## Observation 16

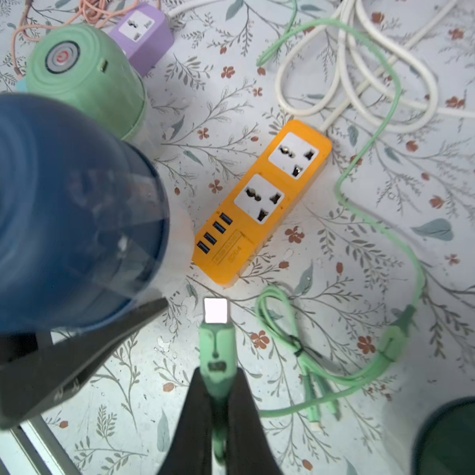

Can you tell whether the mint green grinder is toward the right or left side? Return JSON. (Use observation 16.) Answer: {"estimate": "left"}
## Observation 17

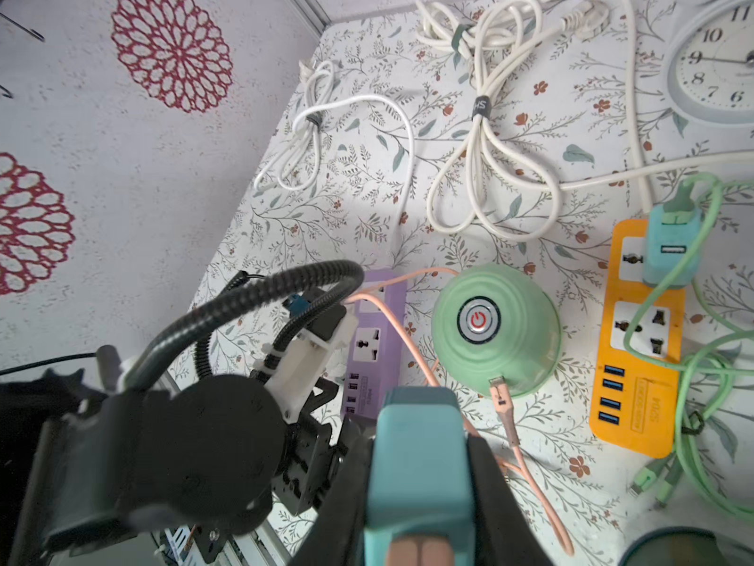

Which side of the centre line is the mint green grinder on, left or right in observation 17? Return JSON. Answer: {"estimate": "right"}
